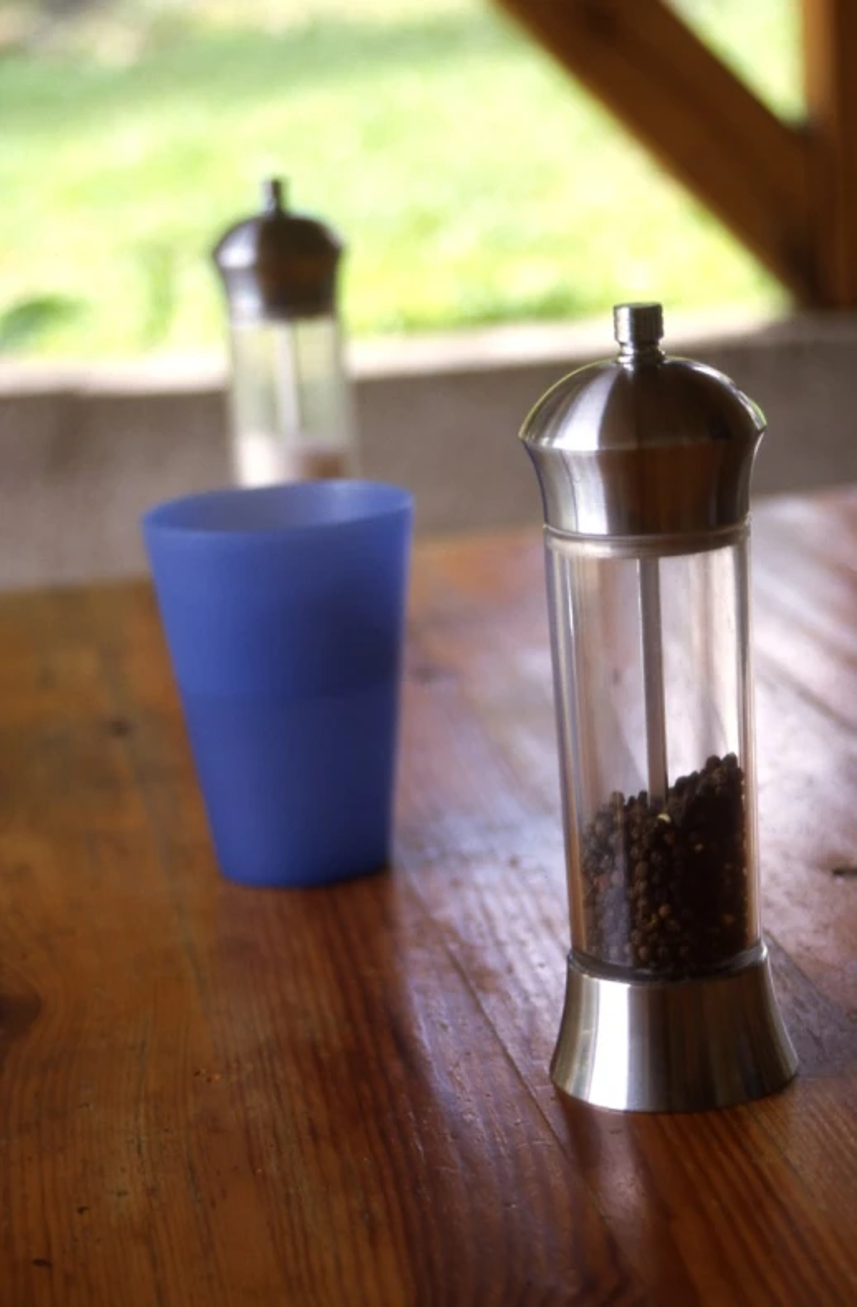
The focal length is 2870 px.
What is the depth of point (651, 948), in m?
0.71
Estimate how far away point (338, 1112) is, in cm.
72.1
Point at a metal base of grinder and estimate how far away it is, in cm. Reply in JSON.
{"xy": [672, 1041], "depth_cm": 70.5}
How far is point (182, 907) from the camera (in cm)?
88.2
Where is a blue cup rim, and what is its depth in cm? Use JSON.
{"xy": [285, 498], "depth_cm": 93.7}
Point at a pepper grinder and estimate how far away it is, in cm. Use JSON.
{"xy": [654, 728], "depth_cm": 71.6}
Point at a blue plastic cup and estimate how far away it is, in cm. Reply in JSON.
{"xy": [288, 667], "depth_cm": 86.6}
